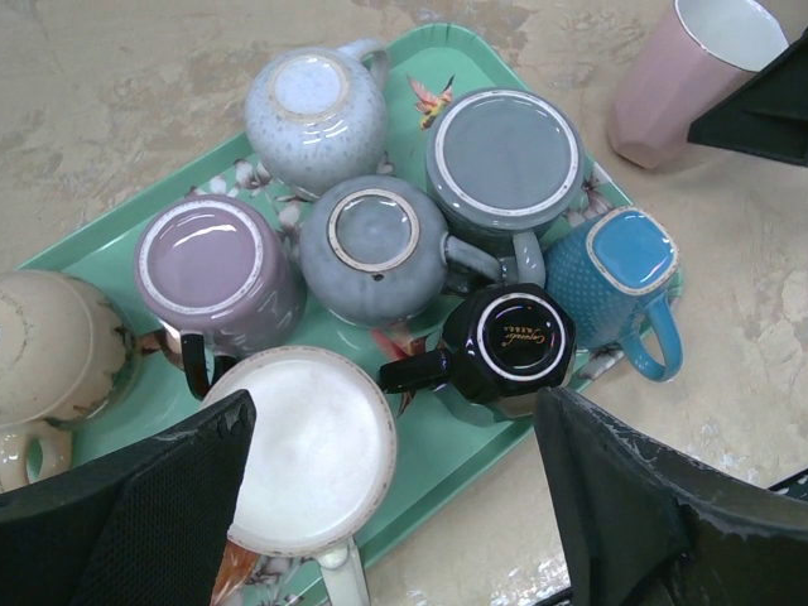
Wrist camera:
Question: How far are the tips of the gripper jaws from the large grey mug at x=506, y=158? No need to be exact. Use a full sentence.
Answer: The large grey mug at x=506, y=158 lies roughly 23 cm from the fingertips.

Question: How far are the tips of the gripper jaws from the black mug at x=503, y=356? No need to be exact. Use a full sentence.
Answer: The black mug at x=503, y=356 lies roughly 14 cm from the fingertips.

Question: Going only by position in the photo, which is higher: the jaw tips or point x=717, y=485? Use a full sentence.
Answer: The jaw tips are higher in the photo.

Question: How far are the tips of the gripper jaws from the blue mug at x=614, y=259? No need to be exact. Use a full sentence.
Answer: The blue mug at x=614, y=259 lies roughly 20 cm from the fingertips.

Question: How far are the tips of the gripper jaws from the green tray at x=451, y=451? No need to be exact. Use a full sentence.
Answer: The green tray at x=451, y=451 lies roughly 24 cm from the fingertips.

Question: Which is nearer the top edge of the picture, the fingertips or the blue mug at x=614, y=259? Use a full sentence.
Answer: The blue mug at x=614, y=259 is closer to the top edge than the fingertips.

